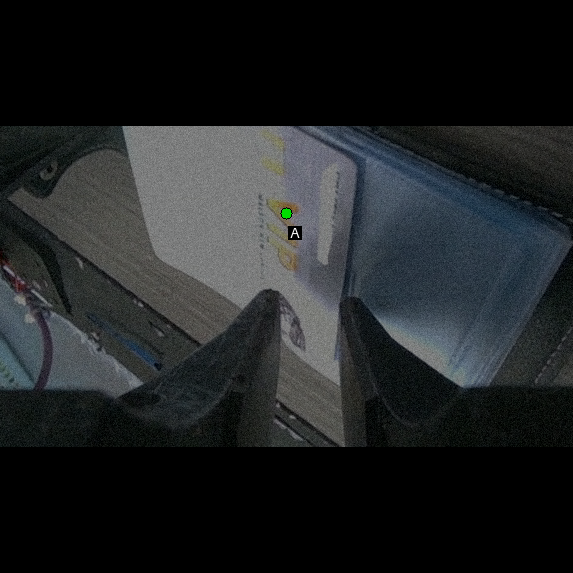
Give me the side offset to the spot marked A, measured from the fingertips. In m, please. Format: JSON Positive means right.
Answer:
{"right_m": -0.006}
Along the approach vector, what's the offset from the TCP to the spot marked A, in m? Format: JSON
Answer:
{"answer_m": 0.019}
